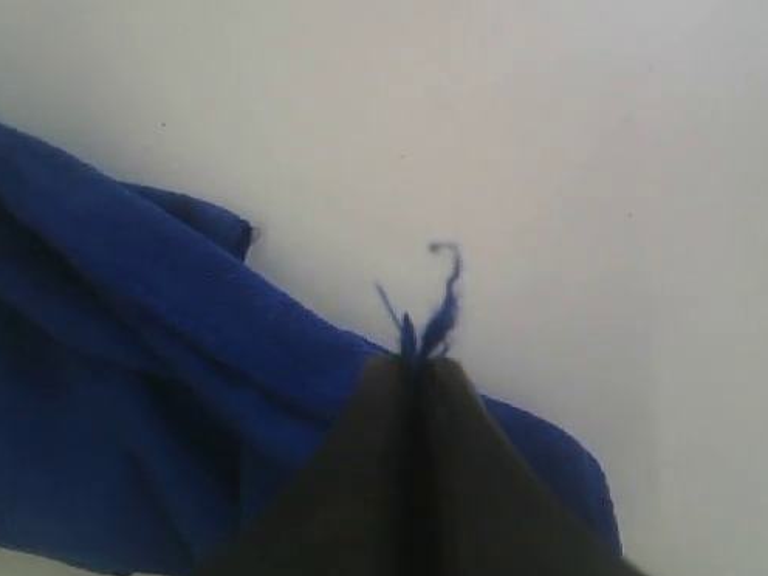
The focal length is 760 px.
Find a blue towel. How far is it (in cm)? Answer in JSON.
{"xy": [126, 392], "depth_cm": 25.1}
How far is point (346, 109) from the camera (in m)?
0.30
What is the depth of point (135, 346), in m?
0.25
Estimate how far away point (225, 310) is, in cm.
24.7
